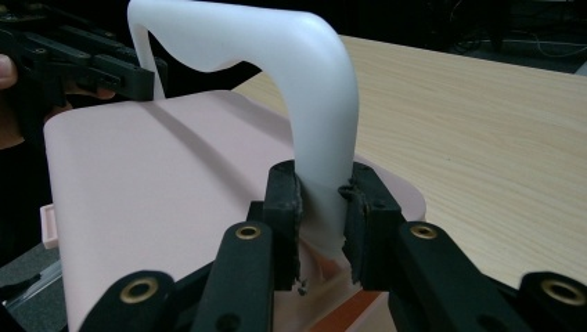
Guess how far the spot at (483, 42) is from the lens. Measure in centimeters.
171.5 centimeters
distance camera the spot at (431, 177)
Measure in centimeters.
34.6 centimeters
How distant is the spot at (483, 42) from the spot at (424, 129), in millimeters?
1731 millimeters
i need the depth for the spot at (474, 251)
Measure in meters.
0.275 meters
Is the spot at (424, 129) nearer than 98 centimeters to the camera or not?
Yes
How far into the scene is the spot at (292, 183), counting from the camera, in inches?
3.5 inches
